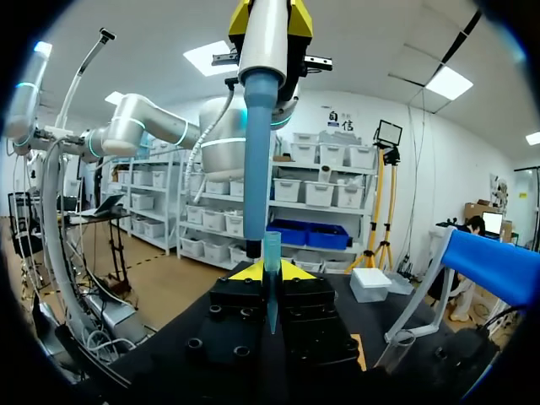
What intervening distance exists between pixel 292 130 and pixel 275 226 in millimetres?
1310

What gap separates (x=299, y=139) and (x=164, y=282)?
216.9 centimetres

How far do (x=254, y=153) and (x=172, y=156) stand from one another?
8.331ft

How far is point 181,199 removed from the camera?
2453 mm

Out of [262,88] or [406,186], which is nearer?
[262,88]

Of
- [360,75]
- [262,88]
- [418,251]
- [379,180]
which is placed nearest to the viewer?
[262,88]

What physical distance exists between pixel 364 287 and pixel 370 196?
1822 millimetres

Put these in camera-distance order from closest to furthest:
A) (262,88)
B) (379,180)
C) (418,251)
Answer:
(262,88)
(379,180)
(418,251)

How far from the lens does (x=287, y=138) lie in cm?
233.8

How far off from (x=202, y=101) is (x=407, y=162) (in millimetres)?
3476

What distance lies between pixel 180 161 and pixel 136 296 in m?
1.933

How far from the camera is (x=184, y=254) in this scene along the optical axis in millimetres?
2132

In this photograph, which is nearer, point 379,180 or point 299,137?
point 379,180

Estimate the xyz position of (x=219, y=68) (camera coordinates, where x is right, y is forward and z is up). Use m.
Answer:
(-0.710, 1.823, 1.693)

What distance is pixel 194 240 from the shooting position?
2.184 metres

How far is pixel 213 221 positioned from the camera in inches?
76.84

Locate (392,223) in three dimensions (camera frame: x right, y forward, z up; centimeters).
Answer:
(161.5, 200.9, -35.2)

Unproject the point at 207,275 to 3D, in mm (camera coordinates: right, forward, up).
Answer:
(-794, 1877, -934)

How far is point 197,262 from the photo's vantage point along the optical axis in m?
2.154

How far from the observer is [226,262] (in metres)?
2.045

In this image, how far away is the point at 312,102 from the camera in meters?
2.261

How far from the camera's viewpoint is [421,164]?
1.900 m

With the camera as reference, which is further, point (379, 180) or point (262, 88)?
point (379, 180)
